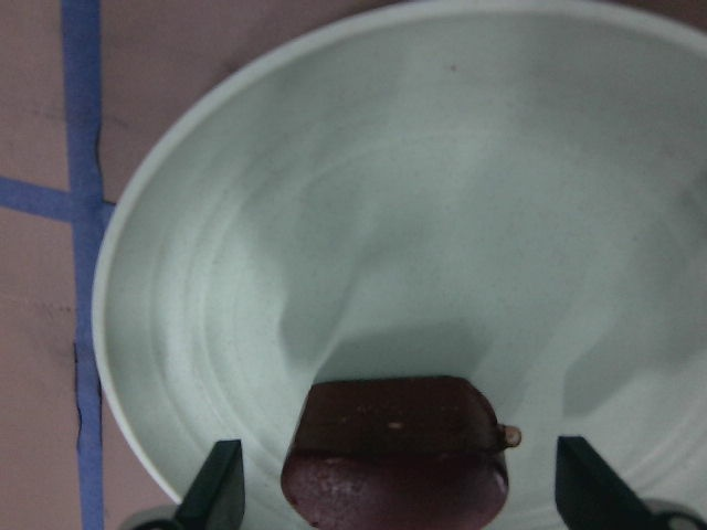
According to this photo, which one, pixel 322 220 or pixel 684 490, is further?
pixel 684 490

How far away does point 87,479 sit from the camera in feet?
0.690

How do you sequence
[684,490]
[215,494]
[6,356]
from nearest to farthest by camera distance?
[215,494] → [684,490] → [6,356]

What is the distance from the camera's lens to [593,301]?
14.2 cm

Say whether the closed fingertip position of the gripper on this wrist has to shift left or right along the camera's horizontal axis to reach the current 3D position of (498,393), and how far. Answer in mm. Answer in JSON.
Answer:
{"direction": "right", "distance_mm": 32}

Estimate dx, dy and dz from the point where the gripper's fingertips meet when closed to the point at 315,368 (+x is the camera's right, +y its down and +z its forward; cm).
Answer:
(-2.6, -2.5, 0.4)

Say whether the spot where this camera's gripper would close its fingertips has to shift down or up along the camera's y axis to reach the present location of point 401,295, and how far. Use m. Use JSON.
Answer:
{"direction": "up", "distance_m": 0.049}

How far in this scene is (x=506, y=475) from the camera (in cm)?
13.0

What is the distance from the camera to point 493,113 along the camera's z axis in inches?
4.68

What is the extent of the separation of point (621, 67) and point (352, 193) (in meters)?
0.066

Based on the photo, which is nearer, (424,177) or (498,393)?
(424,177)

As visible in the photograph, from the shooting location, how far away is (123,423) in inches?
5.98

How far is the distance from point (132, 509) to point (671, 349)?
0.215 m

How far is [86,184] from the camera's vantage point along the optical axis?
0.475 feet

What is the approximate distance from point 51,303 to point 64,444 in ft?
0.228

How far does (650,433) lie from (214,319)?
14.1 centimetres

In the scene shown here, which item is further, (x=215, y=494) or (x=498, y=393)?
(x=498, y=393)

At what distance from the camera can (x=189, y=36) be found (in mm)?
123

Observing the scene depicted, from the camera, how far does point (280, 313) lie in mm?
155

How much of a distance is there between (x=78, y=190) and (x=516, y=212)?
122mm

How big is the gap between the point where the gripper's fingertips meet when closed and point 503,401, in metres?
0.037

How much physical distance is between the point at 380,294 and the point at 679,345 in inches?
3.39

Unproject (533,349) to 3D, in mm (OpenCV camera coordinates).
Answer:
(52, 25, 152)

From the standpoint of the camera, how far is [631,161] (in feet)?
0.398

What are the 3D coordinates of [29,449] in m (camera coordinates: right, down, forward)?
(-0.133, 0.075, 0.205)

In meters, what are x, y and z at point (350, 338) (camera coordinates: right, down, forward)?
(-0.002, 0.023, 0.157)

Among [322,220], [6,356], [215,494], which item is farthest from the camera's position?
[6,356]
